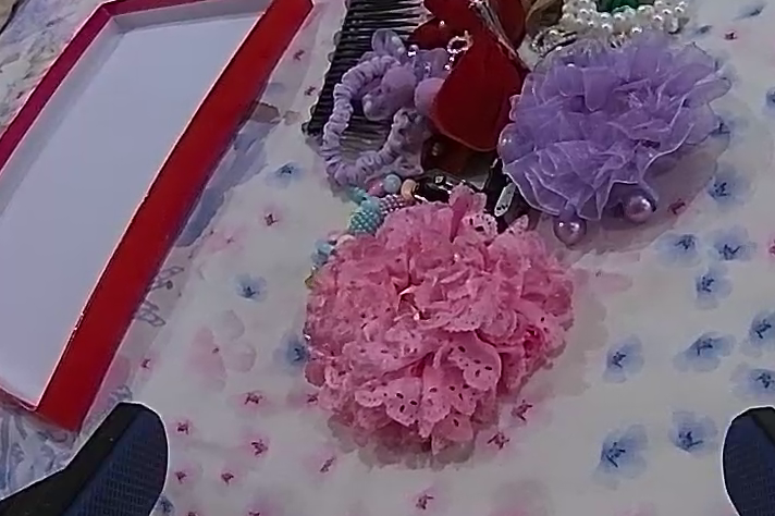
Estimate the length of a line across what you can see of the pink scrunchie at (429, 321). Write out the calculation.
Real span ≈ 8.9 cm
Edges: (336, 422), (514, 227)
Span in pixels = √((514 - 336)² + (422 - 227)²) = 264 px
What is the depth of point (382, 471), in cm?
21.6
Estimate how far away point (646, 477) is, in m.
0.17
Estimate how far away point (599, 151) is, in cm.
21.9
